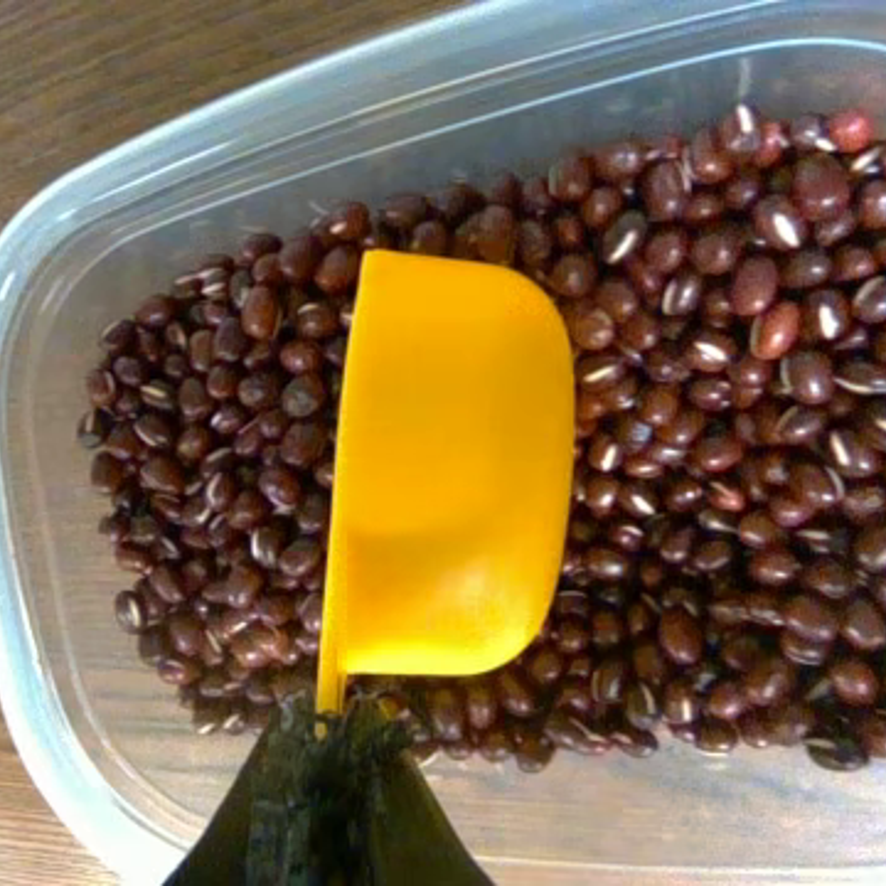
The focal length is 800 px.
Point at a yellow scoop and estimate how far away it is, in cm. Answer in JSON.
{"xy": [458, 417], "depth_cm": 9.8}
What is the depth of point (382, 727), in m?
0.082
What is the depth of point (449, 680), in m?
0.127
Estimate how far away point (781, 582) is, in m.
0.114
